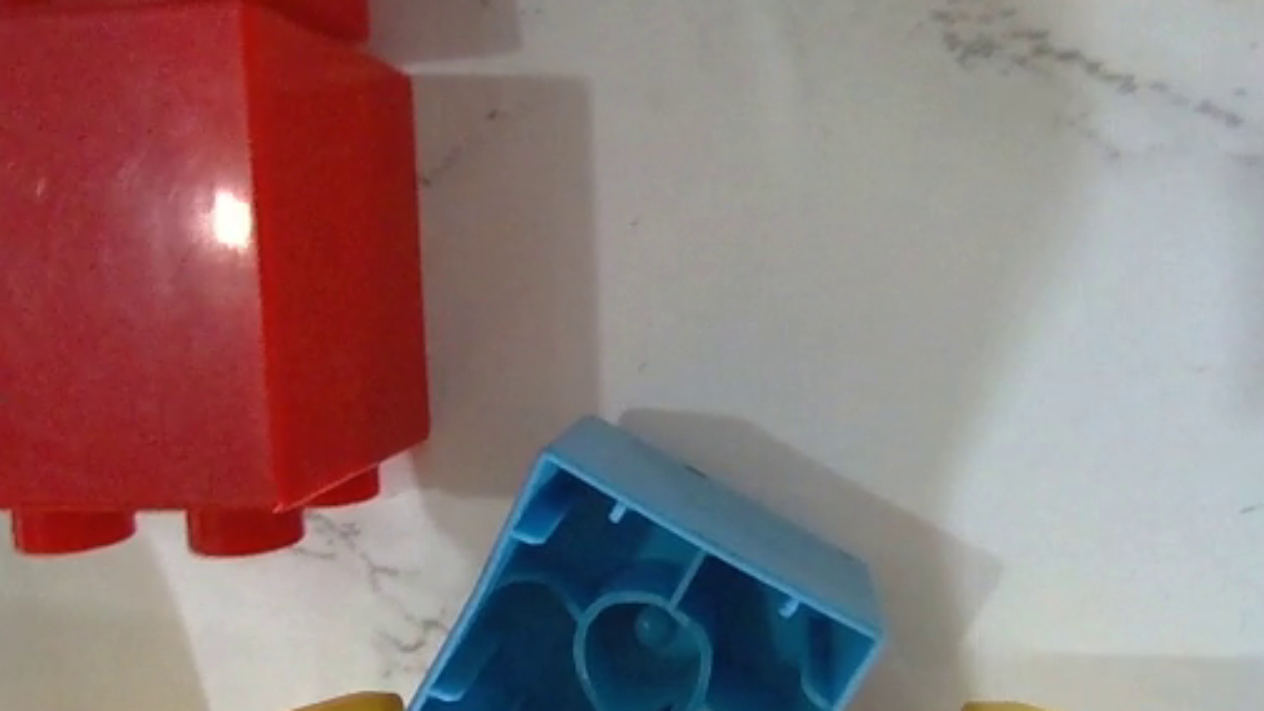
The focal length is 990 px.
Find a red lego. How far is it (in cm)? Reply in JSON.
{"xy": [153, 201], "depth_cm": 7.3}
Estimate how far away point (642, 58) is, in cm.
9.9
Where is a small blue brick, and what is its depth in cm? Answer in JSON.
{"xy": [659, 649], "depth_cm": 9.1}
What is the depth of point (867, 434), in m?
0.100
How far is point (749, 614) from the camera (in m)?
0.092
